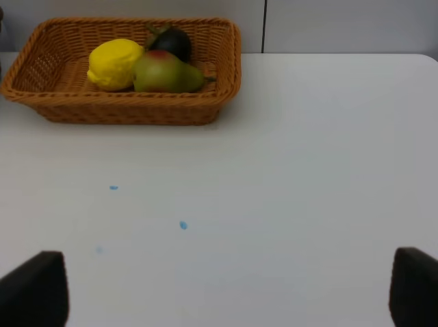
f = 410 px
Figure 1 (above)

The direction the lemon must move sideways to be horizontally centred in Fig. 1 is right.
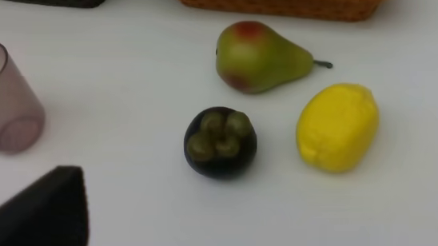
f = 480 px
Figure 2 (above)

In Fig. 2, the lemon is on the right.
